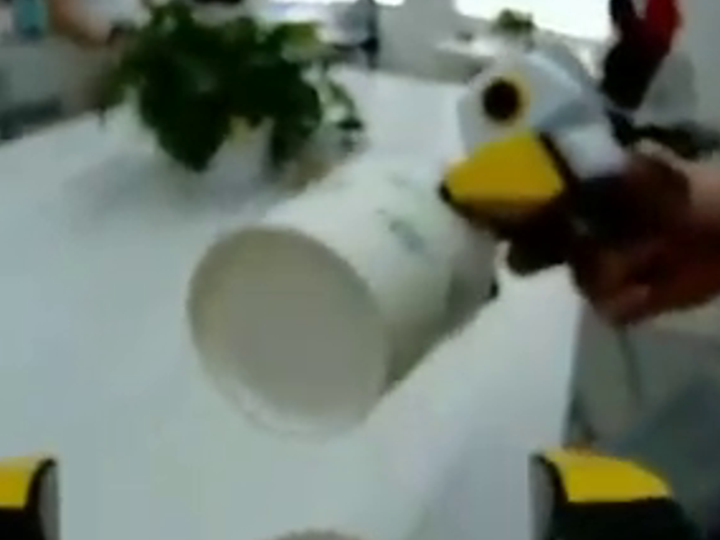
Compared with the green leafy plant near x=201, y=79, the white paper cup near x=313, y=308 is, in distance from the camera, closer.
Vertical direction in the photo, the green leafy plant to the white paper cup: down.
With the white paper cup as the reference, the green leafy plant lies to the left in the picture.
